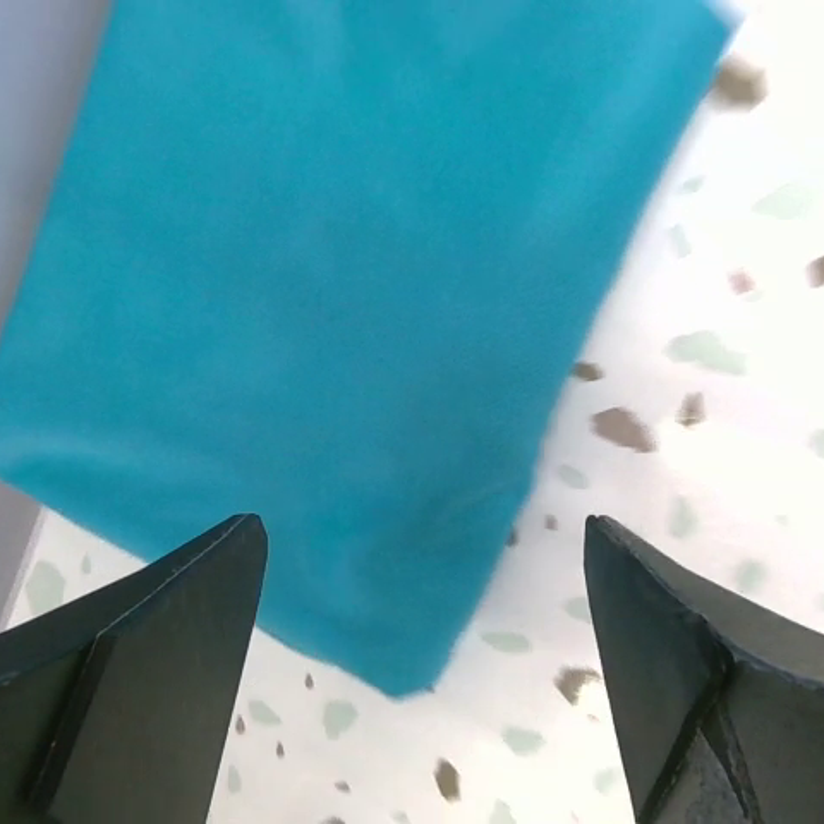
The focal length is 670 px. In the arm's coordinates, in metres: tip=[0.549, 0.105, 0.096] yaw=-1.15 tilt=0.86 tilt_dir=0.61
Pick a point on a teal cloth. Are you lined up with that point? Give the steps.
Teal cloth: pixel (332, 241)
Where the gripper would land if it went straight down: (473, 496)
Error right in the image ~ -0.046 m
Error up in the image ~ 0.082 m
Image right, in the arm's axes = (cos(yaw), sin(yaw)) = (cos(-1.15), sin(-1.15)) = (0.408, -0.913)
Image up, in the arm's axes = (-sin(yaw), cos(yaw)) = (0.913, 0.408)
Move = error right * image right + error up * image up = -0.046 * (0.408, -0.913) + 0.082 * (0.913, 0.408) = (0.056, 0.075) m
Target = tip + move = (0.549, 0.105) + (0.056, 0.075) = (0.605, 0.180) m
Distance to move = sqrt(0.056**2 + 0.075**2) = 0.094 m
Lined up (within 0.02 m)? 0.094 >= 0.02, so no
